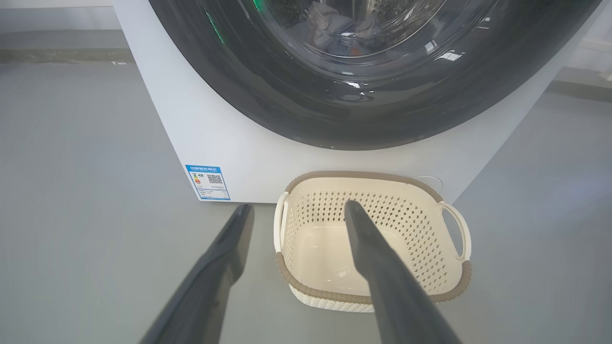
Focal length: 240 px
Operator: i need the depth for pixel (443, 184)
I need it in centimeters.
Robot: The depth is 45.9 cm.
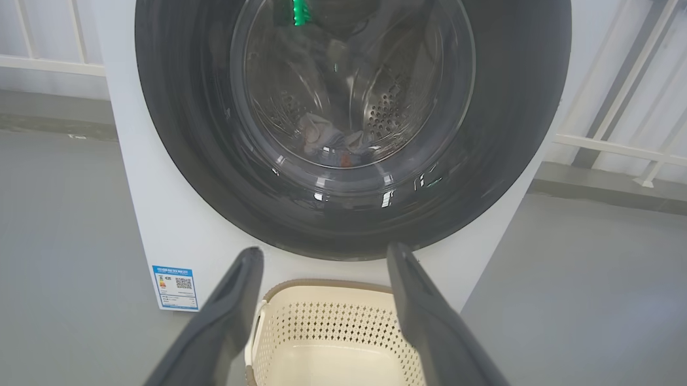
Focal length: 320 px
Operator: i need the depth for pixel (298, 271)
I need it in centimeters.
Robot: The depth is 53.1 cm.
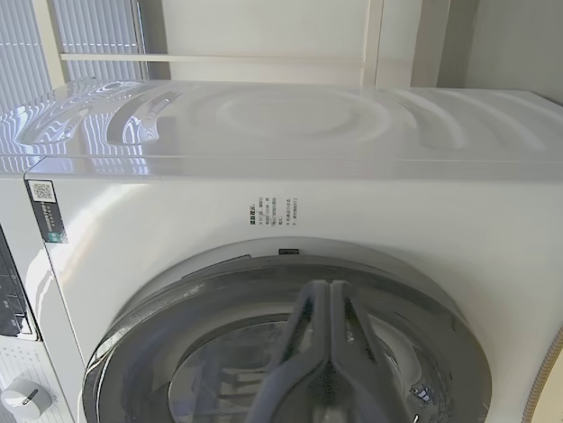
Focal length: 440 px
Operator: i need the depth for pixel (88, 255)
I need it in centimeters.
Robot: The depth is 42.9 cm.
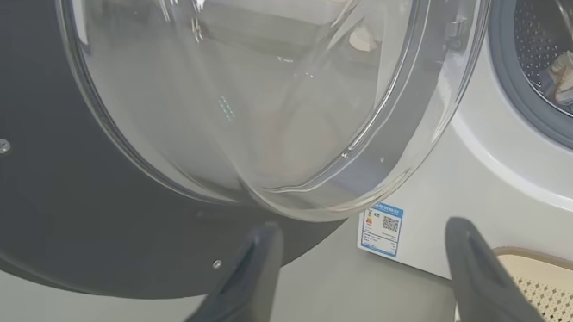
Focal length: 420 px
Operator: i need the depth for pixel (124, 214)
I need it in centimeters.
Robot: The depth is 26.7 cm.
